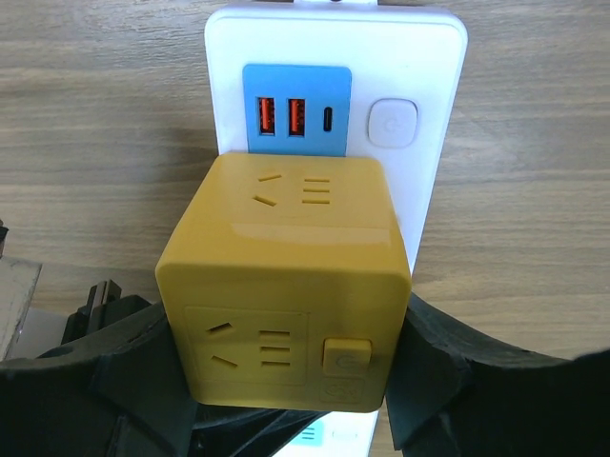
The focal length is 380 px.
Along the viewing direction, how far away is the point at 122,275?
226 mm
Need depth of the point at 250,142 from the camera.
130 mm
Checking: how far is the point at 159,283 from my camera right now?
89 mm
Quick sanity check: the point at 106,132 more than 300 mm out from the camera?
Nope
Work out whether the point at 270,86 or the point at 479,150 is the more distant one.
The point at 479,150
